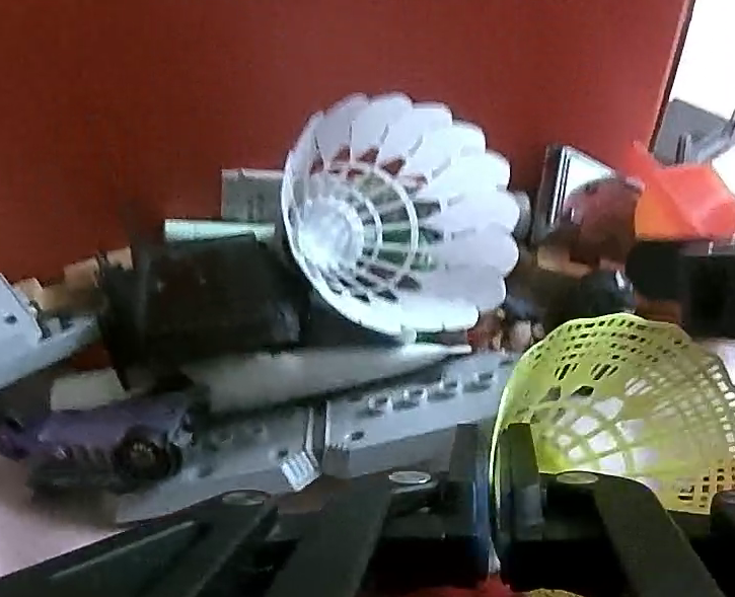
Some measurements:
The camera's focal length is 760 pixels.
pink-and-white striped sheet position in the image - Pink-and-white striped sheet not found.
the purple toy car depth (from camera) - 20 cm.
pixel (x=522, y=229) camera depth - 28 cm.
3D dist pixel (x=41, y=206) to the white shuttlecock at (x=401, y=227) - 12 cm.
lens-to-pixel (x=241, y=284) distance - 22 cm.
